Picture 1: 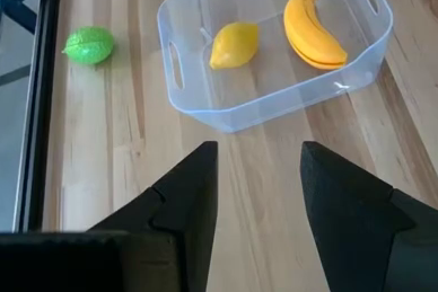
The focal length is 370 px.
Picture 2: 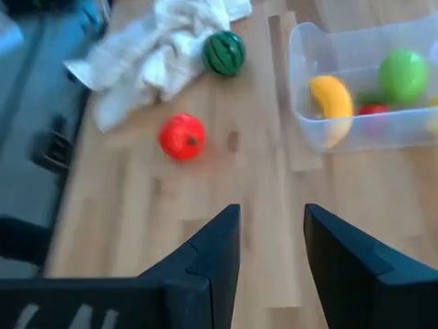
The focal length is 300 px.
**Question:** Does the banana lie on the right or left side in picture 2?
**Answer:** right

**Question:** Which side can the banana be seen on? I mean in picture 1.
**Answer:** right

